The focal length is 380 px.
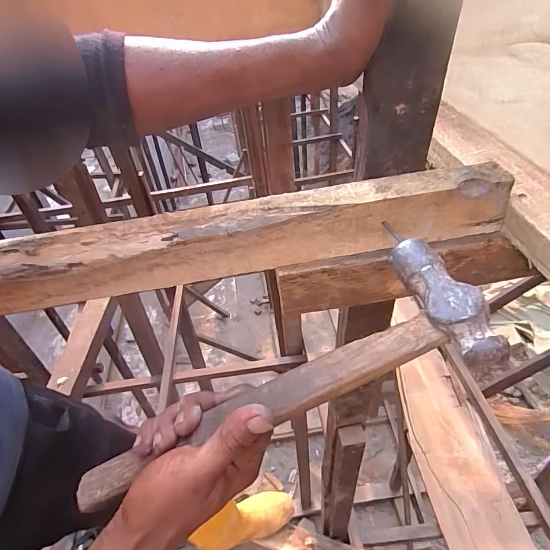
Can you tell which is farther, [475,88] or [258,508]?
[258,508]

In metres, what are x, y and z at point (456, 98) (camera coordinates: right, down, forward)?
(0.238, -0.233, 0.488)

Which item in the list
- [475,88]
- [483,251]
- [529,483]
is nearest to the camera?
[483,251]

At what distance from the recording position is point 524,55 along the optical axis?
36.3cm

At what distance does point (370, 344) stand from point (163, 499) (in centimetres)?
16.1

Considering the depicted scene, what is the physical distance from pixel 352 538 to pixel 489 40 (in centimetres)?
115.5

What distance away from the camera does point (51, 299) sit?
1.167 feet

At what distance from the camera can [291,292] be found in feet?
1.234

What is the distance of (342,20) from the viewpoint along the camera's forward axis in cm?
26.5

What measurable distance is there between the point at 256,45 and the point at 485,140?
0.970ft

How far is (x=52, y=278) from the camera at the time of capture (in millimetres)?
340

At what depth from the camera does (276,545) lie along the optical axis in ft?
3.366

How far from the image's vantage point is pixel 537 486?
117.0 cm

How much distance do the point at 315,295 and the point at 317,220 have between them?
0.085 metres

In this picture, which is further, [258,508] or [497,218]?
[258,508]

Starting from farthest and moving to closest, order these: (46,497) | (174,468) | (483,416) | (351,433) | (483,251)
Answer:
(483,416) → (351,433) → (46,497) → (483,251) → (174,468)

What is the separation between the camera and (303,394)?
0.263 metres

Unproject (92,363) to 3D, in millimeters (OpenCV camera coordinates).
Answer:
(-723, 349, 1538)

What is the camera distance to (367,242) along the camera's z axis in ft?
1.189

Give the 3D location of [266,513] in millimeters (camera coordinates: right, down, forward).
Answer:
(-20, 627, 1037)

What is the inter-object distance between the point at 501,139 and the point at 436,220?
0.522ft

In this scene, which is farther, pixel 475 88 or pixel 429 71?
pixel 475 88

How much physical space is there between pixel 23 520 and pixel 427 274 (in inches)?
26.14
